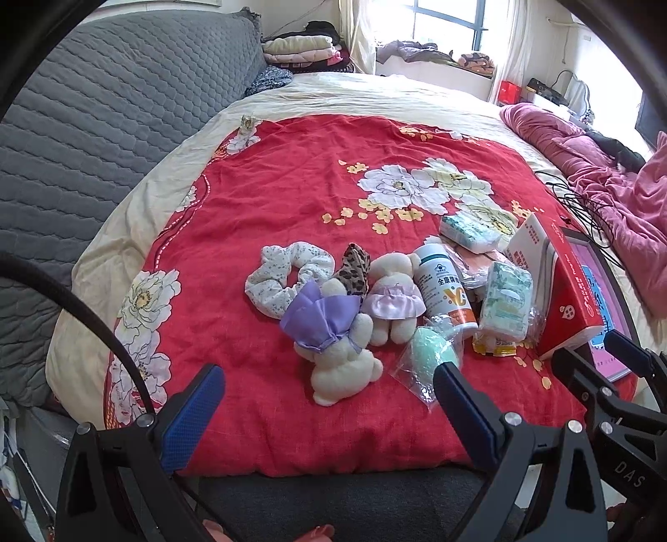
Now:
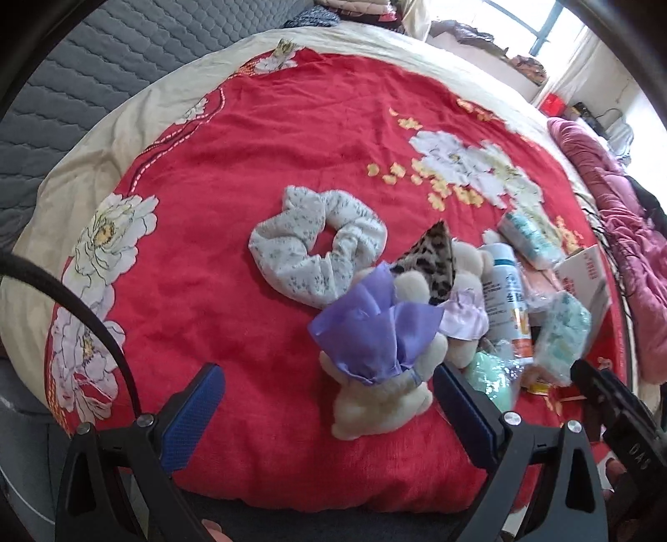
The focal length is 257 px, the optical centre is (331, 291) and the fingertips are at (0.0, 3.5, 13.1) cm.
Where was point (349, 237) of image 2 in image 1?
[306, 271]
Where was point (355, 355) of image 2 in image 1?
[304, 334]
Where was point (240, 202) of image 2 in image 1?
[234, 264]
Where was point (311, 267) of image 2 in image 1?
[283, 295]
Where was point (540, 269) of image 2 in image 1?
[481, 253]
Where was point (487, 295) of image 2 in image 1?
[423, 285]
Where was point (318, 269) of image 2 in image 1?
[288, 296]
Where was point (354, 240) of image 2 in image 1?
[309, 272]
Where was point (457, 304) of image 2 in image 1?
[389, 297]
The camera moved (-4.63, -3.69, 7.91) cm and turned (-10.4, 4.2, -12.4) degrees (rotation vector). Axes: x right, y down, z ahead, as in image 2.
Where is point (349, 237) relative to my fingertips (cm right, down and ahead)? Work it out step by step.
Same point in image 1: (306, 271)
Lens distortion: small
Without the rotation = (306, 271) rotated by (10.4, -4.2, 12.4) degrees = (296, 215)
Shift in x = 296 - 349 = -53 px
Pixels from centre = 296 - 331 = -35 px
Depth = (focal length * move right - pixels from centre * move ahead) / shift = (257 * (-4.63) - (-35) * 7.91) / (-53) = (-1189.91 - (-276.85)) / (-53) = -913.06 / (-53) = 17.2 cm
Right of the camera = (x - centre x) * depth / focal length = (349 - 331) * 17.2 / 257 = 1.2 cm
Down from the camera = (y - centre y) * depth / focal length = (237 - 291) * 17.2 / 257 = -3.6 cm
Offset = (right, down, depth) - fingertips = (1.2, -3.6, 17.2) - (0.0, 3.5, 13.1) = (1.2, -7.1, 4.1) cm
Would the fingertips close on that exact spot? no
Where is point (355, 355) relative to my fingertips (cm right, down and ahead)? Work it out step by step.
Same point in image 1: (304, 334)
Lens distortion: small
Without the rotation = (304, 334) rotated by (10.4, -4.2, 12.4) degrees = (282, 279)
Shift in y = 279 - 355 = -76 px
Pixels from centre = 279 - 291 = -12 px
Depth = (focal length * move down - pixels from centre * move ahead) / shift = (257 * (-3.69) - (-12) * 7.91) / (-76) = (-948.33 - (-94.92)) / (-76) = -853.41 / (-76) = 11.2 cm
Right of the camera = (x - centre x) * depth / focal length = (355 - 331) * 11.2 / 257 = 1.0 cm
Down from the camera = (y - centre y) * depth / focal length = (355 - 291) * 11.2 / 257 = 2.8 cm
Offset = (right, down, depth) - fingertips = (1.0, 2.8, 11.2) - (0.0, 3.5, 13.1) = (1.0, -0.7, -1.9) cm
Would the fingertips close on that exact spot? maybe
